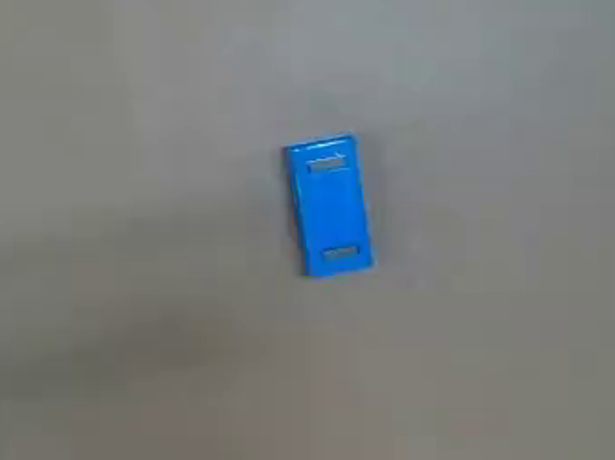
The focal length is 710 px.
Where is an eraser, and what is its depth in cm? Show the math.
Location: (327, 205)
Opposite edges: (319, 140), (341, 275)
Apparent size = √((341 - 319)² + (275 - 140)²) = 137 px
Real size ≈ 11.0 cm
Depth = focal length × real size / apparent size = 710 × 11.0 / 137 = 57.0 cm
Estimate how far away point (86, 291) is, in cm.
60.6
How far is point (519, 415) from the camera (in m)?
0.621
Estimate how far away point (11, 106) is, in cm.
58.2
